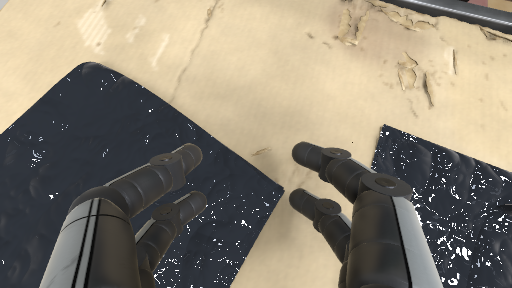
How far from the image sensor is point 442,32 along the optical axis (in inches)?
8.37

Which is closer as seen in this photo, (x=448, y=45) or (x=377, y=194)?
(x=377, y=194)

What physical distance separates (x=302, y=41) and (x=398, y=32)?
110 mm

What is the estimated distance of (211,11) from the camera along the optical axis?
0.218m

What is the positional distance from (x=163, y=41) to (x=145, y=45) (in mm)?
20

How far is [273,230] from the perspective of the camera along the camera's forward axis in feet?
0.517

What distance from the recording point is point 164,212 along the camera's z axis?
11.4cm

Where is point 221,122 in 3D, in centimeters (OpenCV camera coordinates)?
(-3.3, -2.1, 18.2)

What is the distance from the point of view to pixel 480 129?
183 millimetres

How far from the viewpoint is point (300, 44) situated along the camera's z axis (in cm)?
20.7

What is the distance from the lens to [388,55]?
204 mm

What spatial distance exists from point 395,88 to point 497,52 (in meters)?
0.129

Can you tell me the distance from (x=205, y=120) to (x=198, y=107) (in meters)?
0.016

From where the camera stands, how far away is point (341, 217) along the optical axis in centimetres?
10.9

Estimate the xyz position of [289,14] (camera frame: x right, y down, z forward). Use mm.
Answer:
(39, -149, 218)

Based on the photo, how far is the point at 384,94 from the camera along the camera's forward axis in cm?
19.2

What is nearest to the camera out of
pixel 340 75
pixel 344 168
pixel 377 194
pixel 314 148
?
pixel 377 194

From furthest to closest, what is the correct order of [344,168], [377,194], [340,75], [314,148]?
[340,75]
[314,148]
[344,168]
[377,194]

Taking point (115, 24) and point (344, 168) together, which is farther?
point (115, 24)

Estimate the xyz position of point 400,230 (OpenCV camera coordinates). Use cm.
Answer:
(4.0, 2.4, 5.2)

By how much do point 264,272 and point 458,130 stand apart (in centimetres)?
22.4

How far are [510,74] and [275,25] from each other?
0.835ft
